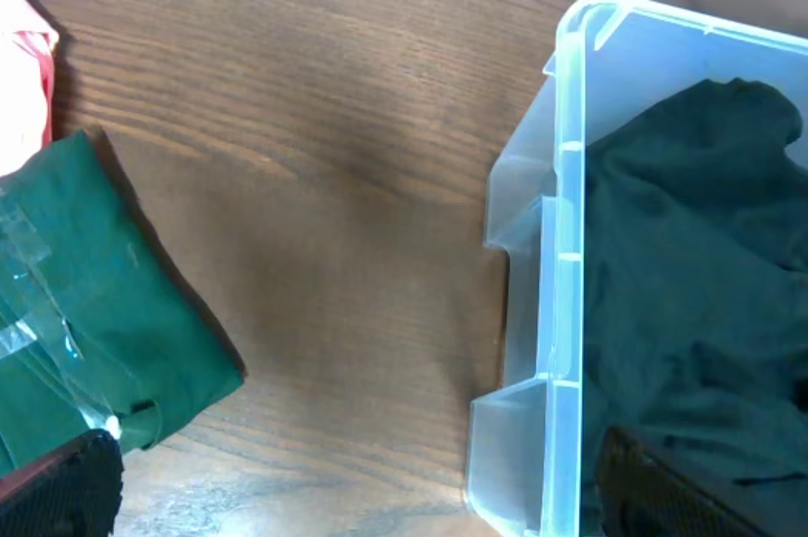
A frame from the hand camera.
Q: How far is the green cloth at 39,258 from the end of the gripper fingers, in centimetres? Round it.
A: 23 cm.
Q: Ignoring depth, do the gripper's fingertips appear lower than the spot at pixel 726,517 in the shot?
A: No.
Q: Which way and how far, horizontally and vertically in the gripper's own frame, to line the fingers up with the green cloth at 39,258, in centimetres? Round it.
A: Left 16 cm / down 3 cm.
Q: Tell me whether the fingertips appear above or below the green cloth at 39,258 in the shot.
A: Below.
